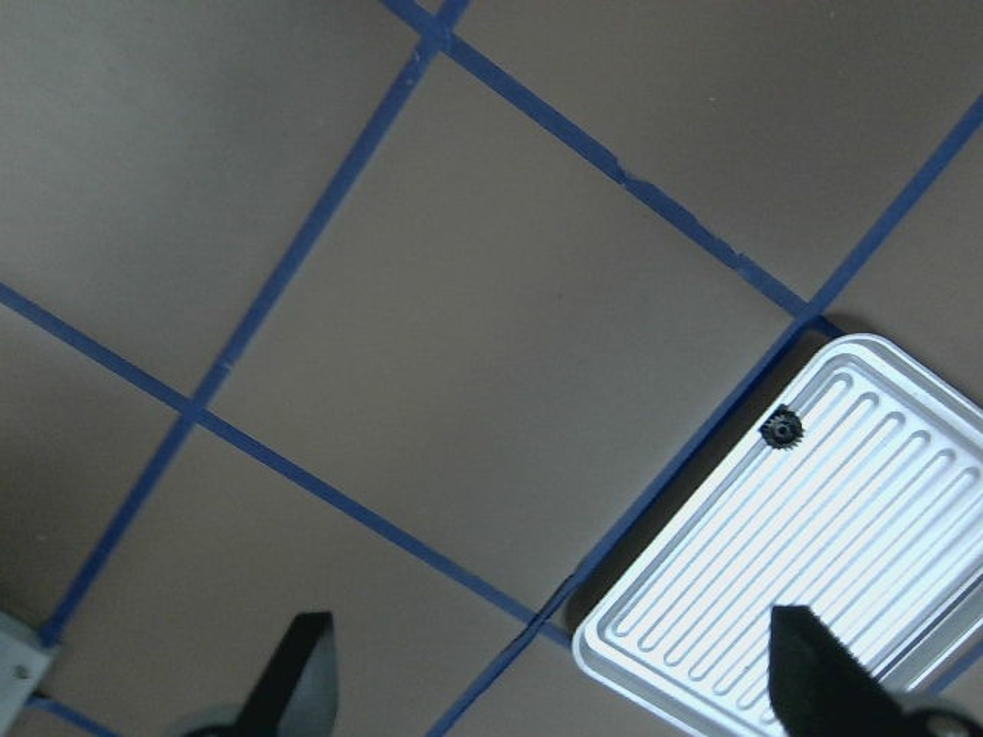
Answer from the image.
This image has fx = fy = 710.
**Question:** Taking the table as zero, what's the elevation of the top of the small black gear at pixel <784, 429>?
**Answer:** 0.016 meters

